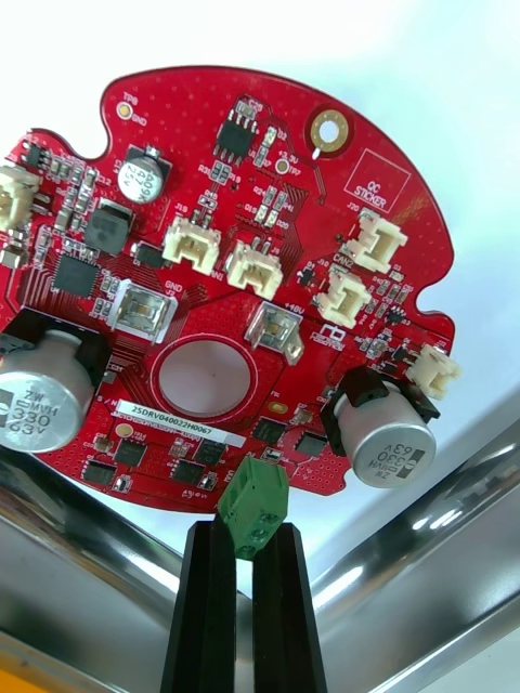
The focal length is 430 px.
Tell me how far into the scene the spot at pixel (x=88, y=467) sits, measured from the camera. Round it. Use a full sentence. The distance from the camera to the spot at pixel (x=88, y=467) is 10 centimeters.
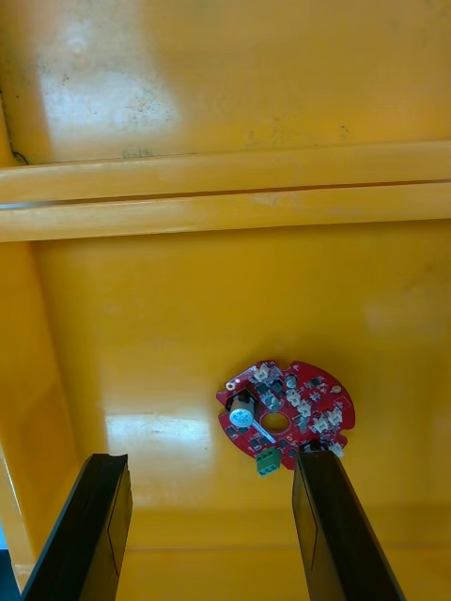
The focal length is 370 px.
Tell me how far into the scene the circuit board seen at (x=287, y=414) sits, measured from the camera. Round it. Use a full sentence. The distance from the camera to the circuit board seen at (x=287, y=414) is 25 centimeters.
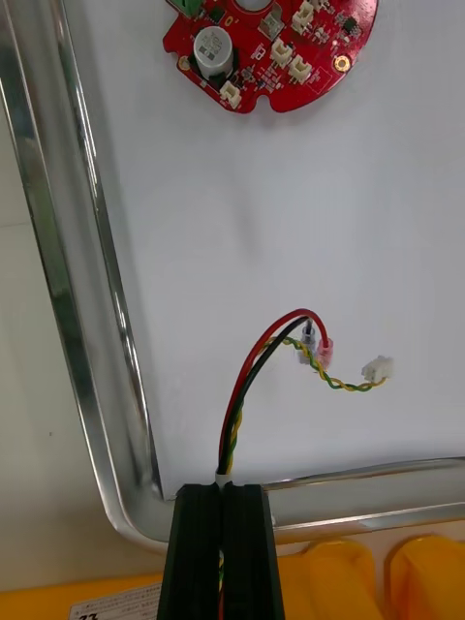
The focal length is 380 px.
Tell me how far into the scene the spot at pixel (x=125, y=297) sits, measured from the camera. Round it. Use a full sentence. The distance from the camera to the spot at pixel (x=125, y=297) is 20 centimeters.
